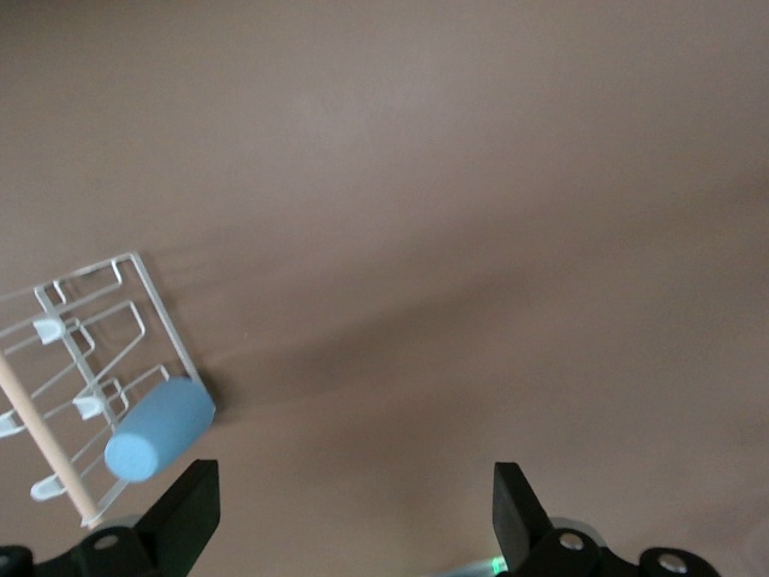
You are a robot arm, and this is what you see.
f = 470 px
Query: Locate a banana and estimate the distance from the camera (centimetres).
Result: I can't answer that: there isn't a banana in the photo.
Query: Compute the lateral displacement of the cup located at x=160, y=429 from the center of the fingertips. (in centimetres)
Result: Roughly 22.7 centimetres left.
